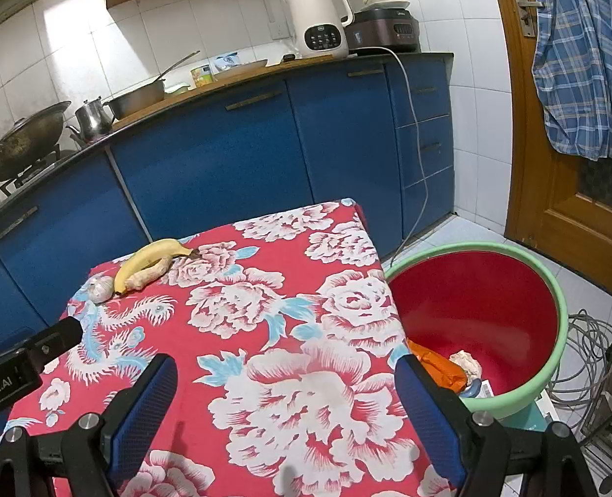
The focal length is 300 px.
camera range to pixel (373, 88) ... 85.8 cm
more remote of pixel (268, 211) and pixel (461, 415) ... Pixel (268, 211)
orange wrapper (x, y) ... (441, 368)
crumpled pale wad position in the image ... (465, 365)
